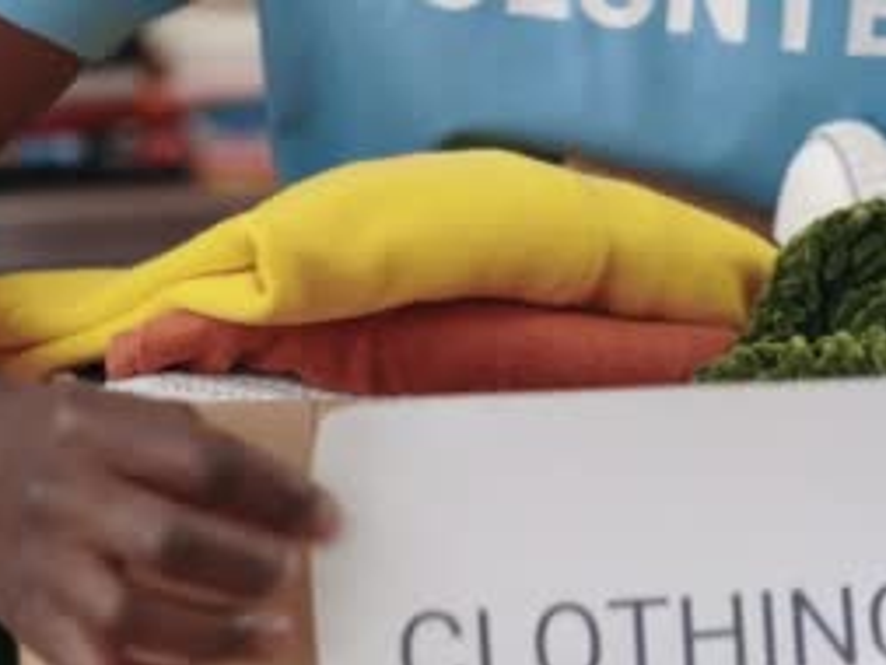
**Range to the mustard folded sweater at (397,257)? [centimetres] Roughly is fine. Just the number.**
221

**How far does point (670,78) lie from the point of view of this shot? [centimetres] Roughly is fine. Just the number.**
284

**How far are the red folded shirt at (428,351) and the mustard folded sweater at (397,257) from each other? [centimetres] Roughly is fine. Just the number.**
6

